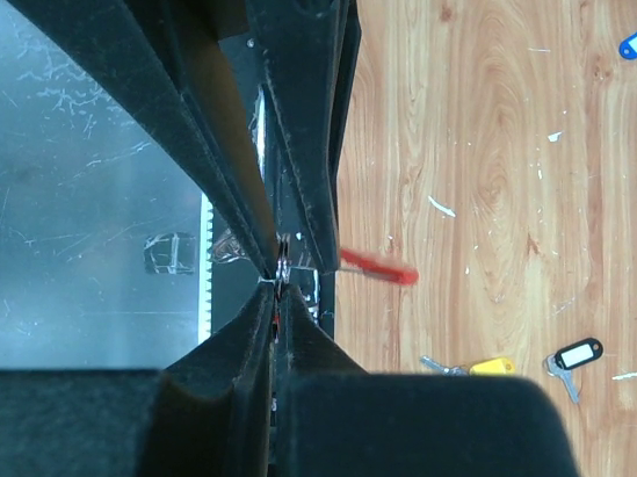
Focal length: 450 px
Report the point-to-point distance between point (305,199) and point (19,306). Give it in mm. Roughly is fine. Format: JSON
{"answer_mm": 524}
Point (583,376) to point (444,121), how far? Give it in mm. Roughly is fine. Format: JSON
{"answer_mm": 297}
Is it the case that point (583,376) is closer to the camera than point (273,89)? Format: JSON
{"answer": false}
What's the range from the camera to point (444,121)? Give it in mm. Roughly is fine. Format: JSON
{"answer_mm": 485}
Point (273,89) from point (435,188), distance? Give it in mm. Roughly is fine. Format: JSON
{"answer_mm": 415}
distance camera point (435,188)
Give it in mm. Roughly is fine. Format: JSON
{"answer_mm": 483}
